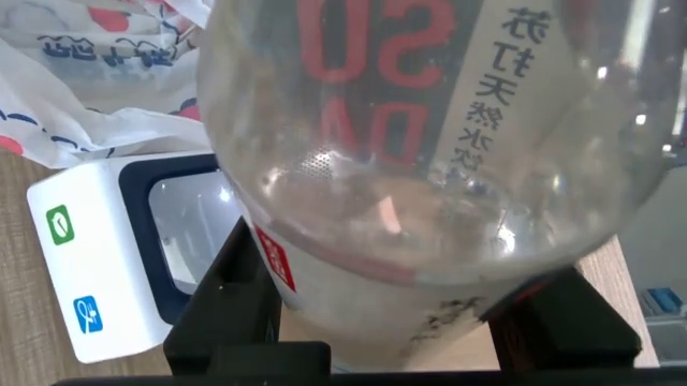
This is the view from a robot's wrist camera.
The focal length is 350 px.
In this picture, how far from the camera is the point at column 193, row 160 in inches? 8.1
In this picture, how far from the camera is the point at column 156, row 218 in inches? 7.0
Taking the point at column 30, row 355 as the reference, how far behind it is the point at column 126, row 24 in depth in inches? 3.8
